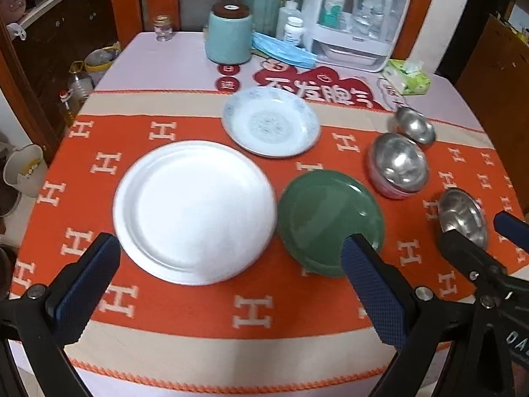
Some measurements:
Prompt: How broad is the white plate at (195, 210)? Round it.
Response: approximately 23 cm

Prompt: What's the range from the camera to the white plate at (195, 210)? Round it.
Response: approximately 37 cm

